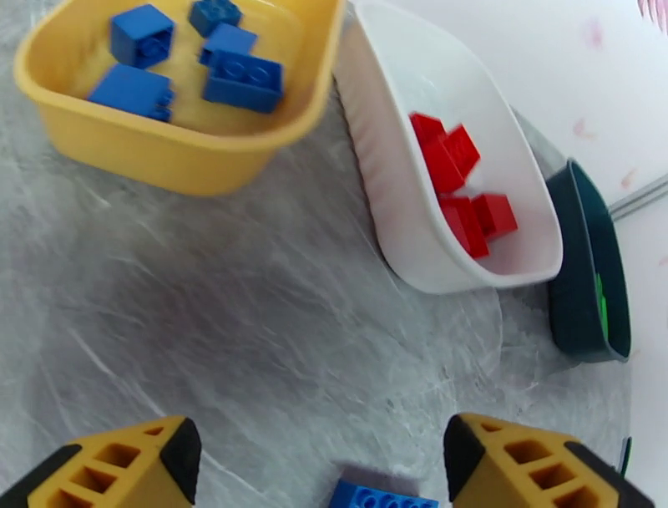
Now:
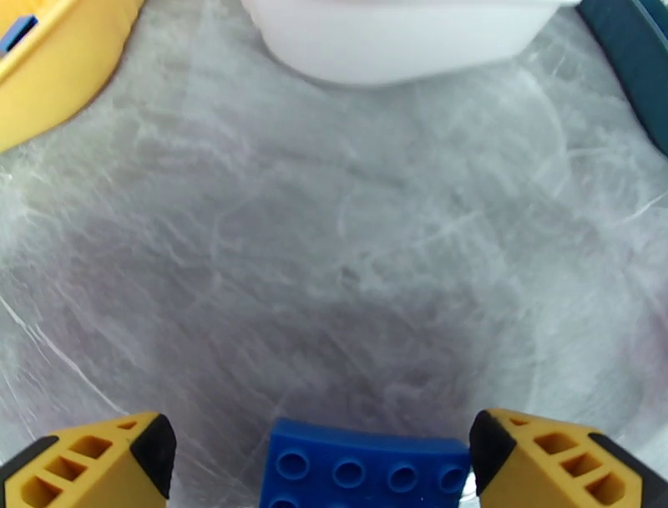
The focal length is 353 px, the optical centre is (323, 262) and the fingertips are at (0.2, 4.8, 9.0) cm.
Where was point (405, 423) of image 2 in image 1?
[399, 485]
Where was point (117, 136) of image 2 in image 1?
[251, 246]
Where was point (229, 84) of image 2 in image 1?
[342, 248]
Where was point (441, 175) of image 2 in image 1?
[439, 354]
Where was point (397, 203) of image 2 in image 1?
[417, 367]
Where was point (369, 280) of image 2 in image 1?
[398, 407]
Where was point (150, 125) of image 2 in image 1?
[282, 253]
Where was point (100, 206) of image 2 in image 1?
[231, 304]
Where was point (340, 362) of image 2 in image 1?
[376, 450]
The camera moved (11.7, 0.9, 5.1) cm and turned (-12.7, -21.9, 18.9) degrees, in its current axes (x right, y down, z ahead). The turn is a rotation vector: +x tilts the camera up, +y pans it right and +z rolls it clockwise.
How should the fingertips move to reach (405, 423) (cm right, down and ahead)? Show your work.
Same point in image 1: (399, 485)
Lens distortion: too large to triangulate
Depth by eye ≈ 10.8 cm
Right of the camera ≈ 2.8 cm
Down from the camera ≈ 5.5 cm
Offset = (right, down, depth) - fingertips = (2.8, 5.5, 10.8) - (0.2, 4.8, 9.0) = (2.6, 0.7, 1.8) cm
If I closed now, would that point be between the fingertips? maybe
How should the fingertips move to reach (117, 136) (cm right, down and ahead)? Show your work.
Same point in image 1: (251, 246)
Lens distortion: too large to triangulate
Depth by eye ≈ 12.9 cm
Right of the camera ≈ -9.3 cm
Down from the camera ≈ -5.6 cm
Offset = (right, down, depth) - fingertips = (-9.3, -5.6, 12.9) - (0.2, 4.8, 9.0) = (-9.5, -10.4, 3.9) cm
If I closed now, would that point be between the fingertips? no
